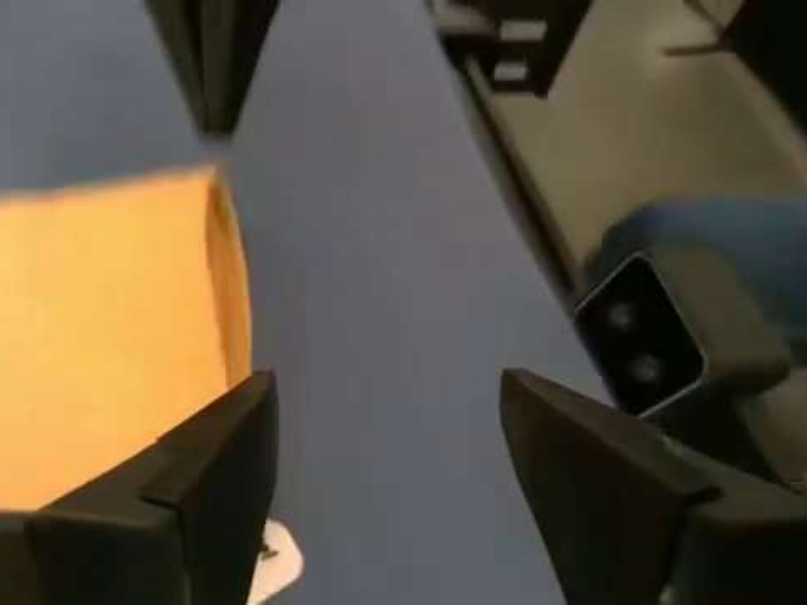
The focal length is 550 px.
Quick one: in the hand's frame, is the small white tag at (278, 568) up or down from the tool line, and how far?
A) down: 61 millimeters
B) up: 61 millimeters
A) down: 61 millimeters
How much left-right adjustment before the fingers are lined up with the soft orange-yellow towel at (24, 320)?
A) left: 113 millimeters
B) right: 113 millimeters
A) left: 113 millimeters
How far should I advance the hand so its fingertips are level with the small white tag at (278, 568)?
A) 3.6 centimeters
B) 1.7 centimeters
B) 1.7 centimeters
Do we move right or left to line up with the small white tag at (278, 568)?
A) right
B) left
B) left
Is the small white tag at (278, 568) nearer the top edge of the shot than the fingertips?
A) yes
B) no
B) no
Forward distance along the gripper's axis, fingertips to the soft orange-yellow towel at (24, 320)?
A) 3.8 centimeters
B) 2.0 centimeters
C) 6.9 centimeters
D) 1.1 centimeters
C) 6.9 centimeters
